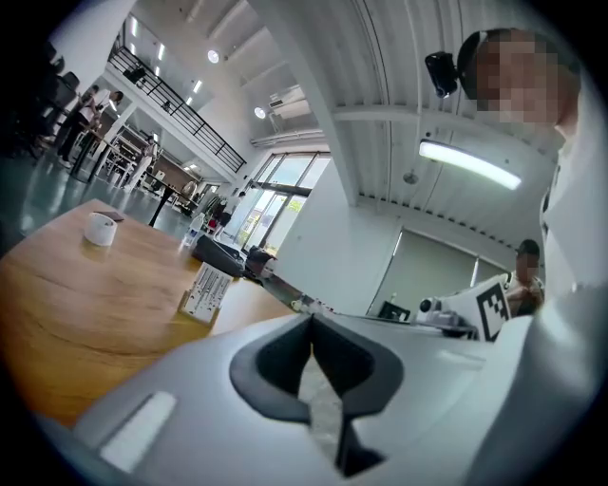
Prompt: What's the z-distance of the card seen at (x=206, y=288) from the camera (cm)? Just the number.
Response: 31.4

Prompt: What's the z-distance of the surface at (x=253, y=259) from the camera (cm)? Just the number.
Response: 316.0

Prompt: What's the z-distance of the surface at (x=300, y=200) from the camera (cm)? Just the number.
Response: 411.8

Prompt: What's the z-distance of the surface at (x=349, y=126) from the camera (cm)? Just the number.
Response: 165.3

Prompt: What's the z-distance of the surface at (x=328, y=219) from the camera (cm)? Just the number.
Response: 320.0

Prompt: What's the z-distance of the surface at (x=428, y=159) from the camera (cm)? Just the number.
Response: 140.5

